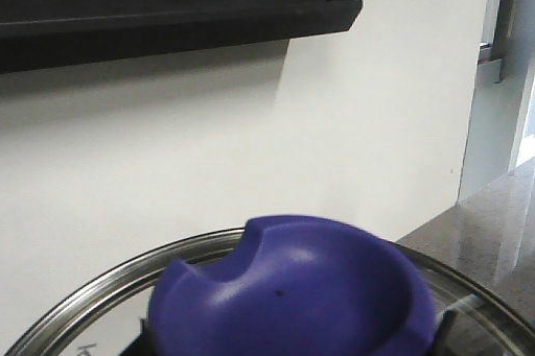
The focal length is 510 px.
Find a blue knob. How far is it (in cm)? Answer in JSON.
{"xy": [296, 331], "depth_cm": 12.3}
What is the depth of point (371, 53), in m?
0.54
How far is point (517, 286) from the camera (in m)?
0.61
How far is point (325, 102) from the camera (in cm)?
51.3
